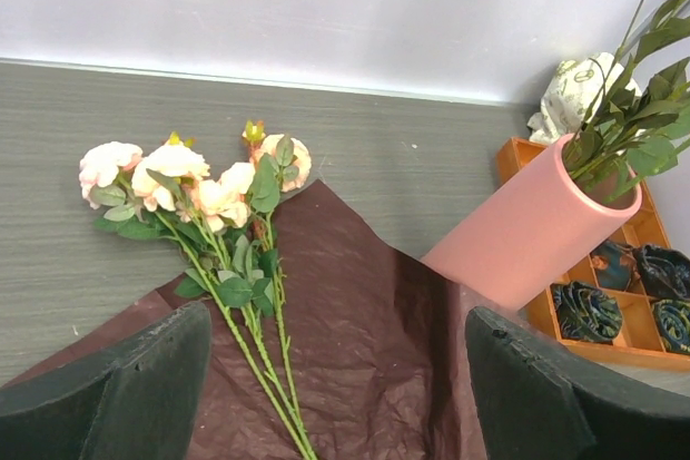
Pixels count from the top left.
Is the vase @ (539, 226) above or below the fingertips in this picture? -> above
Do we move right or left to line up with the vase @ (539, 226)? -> right
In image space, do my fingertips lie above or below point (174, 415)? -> above
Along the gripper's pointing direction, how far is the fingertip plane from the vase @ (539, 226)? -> roughly 20.5 cm
